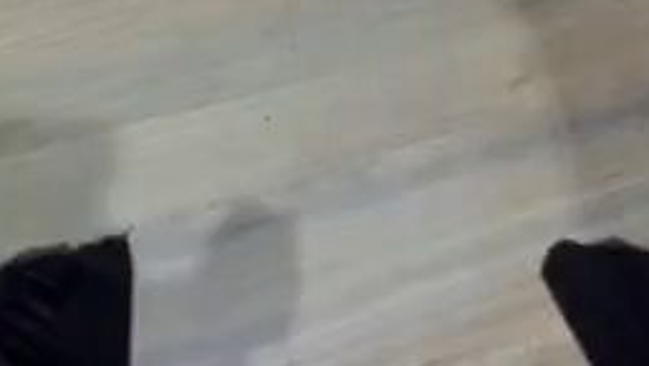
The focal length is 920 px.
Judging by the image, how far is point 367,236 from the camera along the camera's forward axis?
48.0 cm

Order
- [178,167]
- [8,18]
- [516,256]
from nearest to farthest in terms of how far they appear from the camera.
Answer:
[8,18] → [178,167] → [516,256]

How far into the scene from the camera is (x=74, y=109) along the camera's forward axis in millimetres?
416

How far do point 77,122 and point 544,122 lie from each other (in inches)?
9.90

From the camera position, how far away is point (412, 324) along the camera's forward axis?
0.491m

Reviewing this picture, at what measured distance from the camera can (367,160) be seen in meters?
0.480

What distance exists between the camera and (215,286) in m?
0.446

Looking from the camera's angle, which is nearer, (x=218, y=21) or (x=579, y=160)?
(x=218, y=21)

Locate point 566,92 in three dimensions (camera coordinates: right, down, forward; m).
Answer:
(0.126, -0.048, 0.530)

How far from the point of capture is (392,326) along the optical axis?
0.486 m

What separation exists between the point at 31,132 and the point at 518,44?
26.2 cm

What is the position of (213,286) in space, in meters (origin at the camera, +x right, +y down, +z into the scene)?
(-0.054, 0.050, 0.445)

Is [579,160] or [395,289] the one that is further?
[579,160]

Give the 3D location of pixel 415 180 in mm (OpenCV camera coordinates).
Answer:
(45, -1, 492)

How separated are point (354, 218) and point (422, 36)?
10.1cm

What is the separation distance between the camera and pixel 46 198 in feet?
1.346

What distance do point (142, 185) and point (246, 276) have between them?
0.069 metres

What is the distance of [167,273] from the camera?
435 millimetres

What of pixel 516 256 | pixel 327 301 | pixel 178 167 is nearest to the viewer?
pixel 178 167

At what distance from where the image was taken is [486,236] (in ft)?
1.670

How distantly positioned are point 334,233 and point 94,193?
12.4 cm

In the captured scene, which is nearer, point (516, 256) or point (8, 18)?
point (8, 18)

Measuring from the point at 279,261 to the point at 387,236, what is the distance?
0.198 ft
